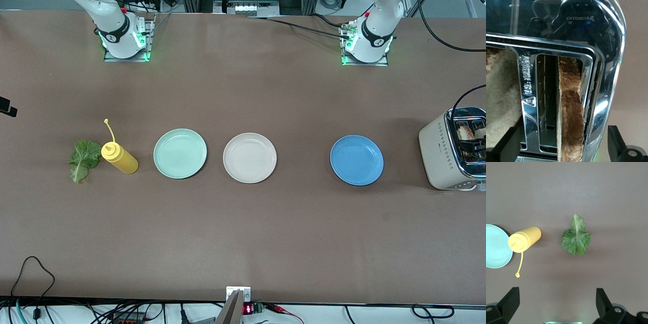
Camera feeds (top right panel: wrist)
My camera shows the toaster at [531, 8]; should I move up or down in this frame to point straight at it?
Up, in the camera frame.
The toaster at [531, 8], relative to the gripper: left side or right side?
I'm going with left.
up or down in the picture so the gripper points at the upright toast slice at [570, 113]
Go up.
